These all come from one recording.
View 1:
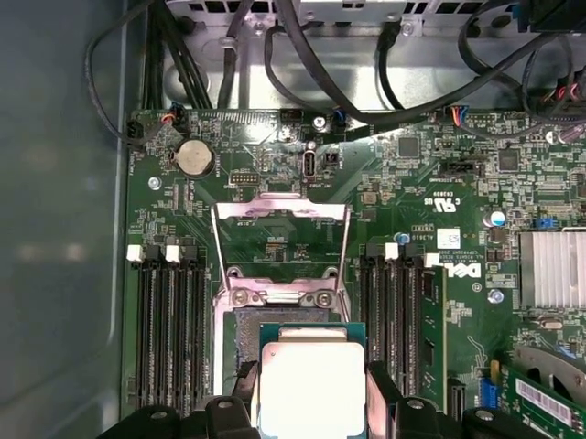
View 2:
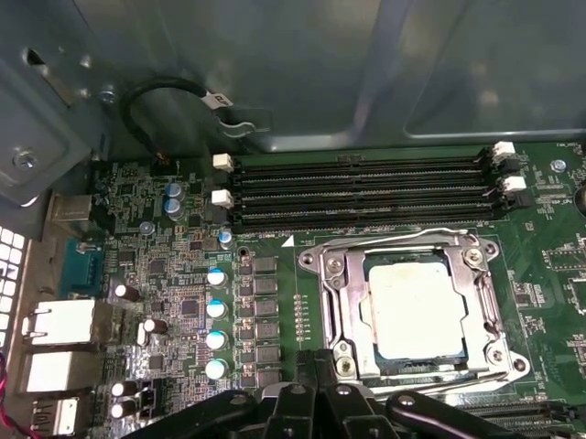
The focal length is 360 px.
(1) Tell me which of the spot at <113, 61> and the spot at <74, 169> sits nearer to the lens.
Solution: the spot at <113, 61>
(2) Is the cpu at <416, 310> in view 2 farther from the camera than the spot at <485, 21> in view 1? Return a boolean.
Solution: false
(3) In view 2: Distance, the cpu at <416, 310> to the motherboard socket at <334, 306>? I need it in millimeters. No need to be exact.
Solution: 38 millimeters
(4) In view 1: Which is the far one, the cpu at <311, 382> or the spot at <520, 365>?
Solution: the spot at <520, 365>
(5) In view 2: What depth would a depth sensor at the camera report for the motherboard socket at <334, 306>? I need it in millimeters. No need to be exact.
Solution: 172 millimeters
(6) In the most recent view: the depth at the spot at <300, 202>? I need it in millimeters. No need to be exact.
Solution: 192 millimeters
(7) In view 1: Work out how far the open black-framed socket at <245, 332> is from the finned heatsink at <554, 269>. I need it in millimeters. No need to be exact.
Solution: 174 millimeters
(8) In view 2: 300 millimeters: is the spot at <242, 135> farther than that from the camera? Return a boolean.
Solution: false
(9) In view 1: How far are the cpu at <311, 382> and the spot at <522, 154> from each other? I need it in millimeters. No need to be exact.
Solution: 176 millimeters
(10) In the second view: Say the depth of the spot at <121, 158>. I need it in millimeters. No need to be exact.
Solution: 200 millimeters
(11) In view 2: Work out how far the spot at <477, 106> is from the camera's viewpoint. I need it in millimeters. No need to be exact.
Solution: 181 millimeters
